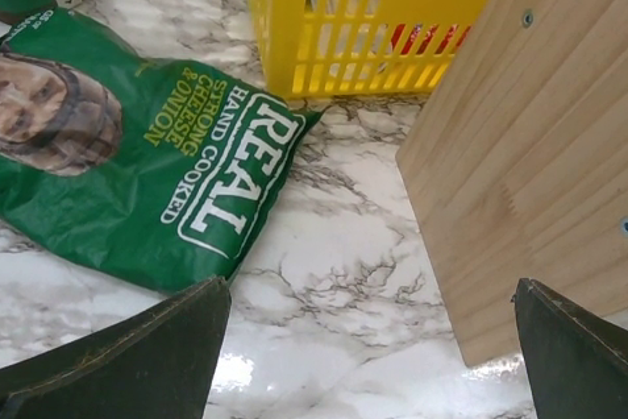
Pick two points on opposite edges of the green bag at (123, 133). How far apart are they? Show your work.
Physical size ≈ 15.7 cm
Opposite edges: (68, 259), (157, 59)
Size in pixels = √((157 − 68)² + (259 − 59)²) = 219 px
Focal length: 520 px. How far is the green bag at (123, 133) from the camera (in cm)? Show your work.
Distance = focal length × physical size / size in pixels = 520 × 15.7 / 219 = 37.3 cm
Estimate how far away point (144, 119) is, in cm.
36.6
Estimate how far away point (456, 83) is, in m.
0.364
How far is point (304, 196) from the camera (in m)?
0.431
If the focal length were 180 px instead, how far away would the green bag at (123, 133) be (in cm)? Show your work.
Distance = focal length × physical size / size in pixels = 180 × 15.7 / 219 = 12.9 cm
